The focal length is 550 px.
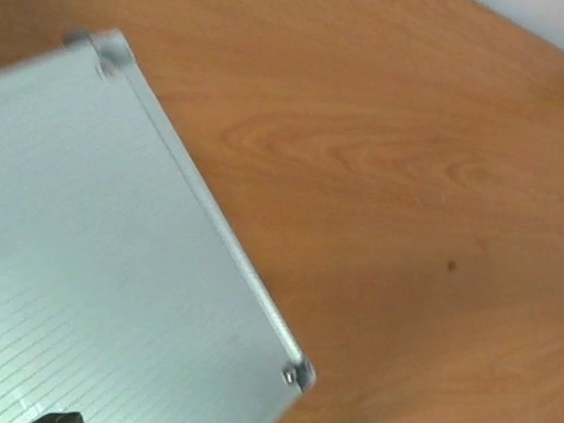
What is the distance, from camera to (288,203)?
0.395 metres

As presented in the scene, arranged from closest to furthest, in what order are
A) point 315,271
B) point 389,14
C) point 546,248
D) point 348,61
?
point 315,271 → point 348,61 → point 389,14 → point 546,248

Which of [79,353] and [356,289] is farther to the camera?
[356,289]

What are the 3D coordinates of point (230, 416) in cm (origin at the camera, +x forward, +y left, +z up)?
(27.1, 2.5, -10.2)

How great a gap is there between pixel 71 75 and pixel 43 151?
0.122ft

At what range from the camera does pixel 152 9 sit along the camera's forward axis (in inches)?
13.82

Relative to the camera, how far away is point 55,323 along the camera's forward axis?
0.228m

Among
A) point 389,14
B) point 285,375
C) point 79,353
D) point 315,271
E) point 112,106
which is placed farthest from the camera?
point 389,14

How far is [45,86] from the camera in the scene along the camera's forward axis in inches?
9.51

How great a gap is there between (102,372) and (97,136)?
10.3 centimetres

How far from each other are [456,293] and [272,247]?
21.5 centimetres

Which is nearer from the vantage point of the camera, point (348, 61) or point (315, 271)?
point (315, 271)

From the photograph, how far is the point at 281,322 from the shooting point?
0.297m

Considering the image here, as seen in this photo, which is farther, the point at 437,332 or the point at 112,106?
the point at 437,332

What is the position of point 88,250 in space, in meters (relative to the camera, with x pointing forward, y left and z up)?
(0.241, 0.082, -0.017)

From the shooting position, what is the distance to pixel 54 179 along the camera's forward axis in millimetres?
237

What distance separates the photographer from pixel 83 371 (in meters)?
0.232

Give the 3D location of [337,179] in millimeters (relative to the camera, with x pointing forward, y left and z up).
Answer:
(429, -44, 24)

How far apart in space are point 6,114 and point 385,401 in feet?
1.093

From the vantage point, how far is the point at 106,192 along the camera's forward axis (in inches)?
9.84

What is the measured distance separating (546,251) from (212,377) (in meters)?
0.498

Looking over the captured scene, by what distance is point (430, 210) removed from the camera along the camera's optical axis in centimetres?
49.6

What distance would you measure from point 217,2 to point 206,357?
0.239 metres
